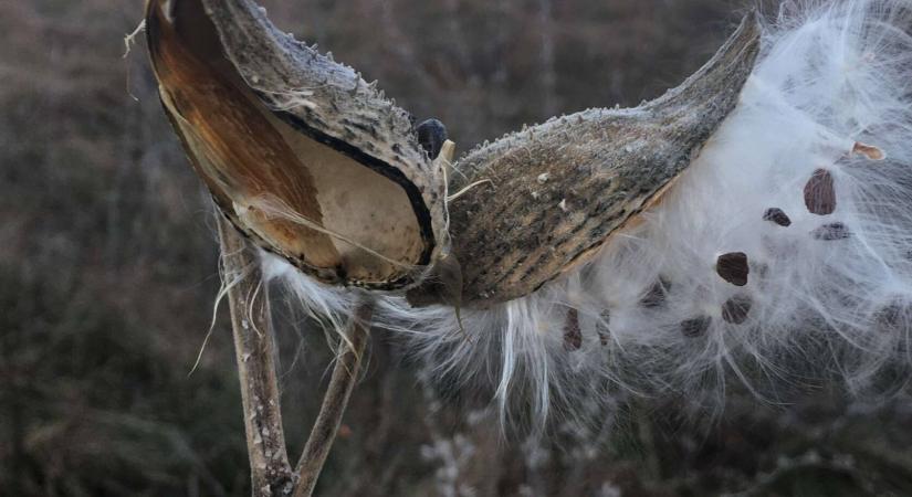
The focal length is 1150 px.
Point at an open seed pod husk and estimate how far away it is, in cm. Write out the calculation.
Pixel: (582, 179)
Edge pixels: (409, 295), (757, 53)
Apparent size = √((757 - 409)² + (295 - 53)²) = 424 px
True size ≈ 8.8 cm
Distance = focal length · true size / apparent size = 1150 · 8.8 / 424 = 23.9 cm
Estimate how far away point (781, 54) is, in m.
0.275
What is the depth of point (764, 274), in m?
0.264
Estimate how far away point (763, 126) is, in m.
0.254
